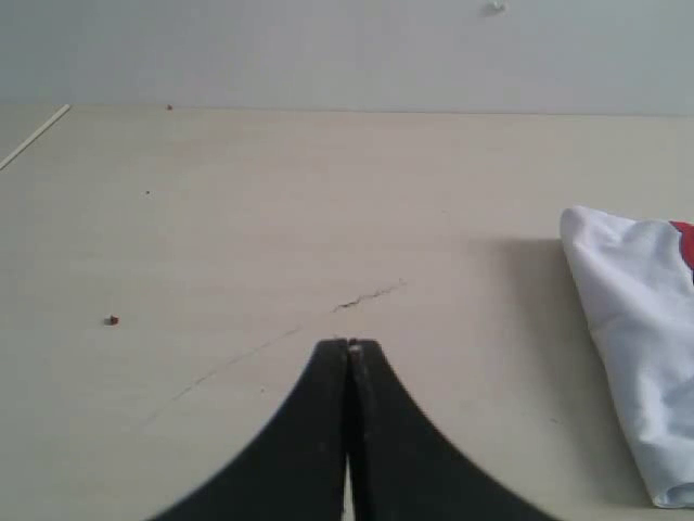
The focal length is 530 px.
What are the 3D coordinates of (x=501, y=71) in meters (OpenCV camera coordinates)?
(0.189, -0.200, 0.650)

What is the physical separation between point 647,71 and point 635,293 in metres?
0.42

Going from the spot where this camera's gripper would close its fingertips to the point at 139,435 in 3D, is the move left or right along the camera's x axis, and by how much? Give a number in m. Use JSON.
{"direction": "left", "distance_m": 0.117}

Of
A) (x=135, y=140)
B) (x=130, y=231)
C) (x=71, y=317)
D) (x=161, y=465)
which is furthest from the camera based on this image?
(x=135, y=140)

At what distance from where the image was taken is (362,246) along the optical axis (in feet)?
1.46

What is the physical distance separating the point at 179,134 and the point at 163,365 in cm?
35.3

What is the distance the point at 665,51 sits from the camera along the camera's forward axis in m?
0.63

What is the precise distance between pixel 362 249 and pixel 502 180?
186mm

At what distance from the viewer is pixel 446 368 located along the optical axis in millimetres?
340

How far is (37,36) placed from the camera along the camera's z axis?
630 millimetres

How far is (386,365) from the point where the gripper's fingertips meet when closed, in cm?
1.9

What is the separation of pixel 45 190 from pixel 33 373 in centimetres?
24.0

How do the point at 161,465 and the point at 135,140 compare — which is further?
the point at 135,140

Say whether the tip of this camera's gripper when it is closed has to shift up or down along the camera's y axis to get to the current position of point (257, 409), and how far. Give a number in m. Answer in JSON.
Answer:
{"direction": "down", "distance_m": 0.070}

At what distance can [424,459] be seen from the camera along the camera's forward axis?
0.07 meters

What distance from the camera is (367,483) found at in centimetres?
6.9

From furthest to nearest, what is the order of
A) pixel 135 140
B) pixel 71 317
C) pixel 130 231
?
pixel 135 140, pixel 130 231, pixel 71 317

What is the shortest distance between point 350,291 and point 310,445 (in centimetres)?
32.5

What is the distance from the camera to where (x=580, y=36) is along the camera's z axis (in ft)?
2.05

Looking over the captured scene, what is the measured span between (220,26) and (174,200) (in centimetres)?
23.7

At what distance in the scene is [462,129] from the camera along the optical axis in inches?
25.19

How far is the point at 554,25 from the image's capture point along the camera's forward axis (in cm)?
61.8

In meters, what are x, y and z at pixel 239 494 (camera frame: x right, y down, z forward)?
(-0.012, 0.030, 0.063)

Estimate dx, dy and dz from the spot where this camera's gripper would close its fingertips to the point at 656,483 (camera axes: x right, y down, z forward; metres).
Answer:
(0.152, 0.090, 0.145)

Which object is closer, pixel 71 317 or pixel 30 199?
pixel 71 317

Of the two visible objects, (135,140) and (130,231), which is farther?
(135,140)

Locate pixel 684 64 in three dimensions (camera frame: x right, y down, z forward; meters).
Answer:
(0.405, -0.205, 0.643)
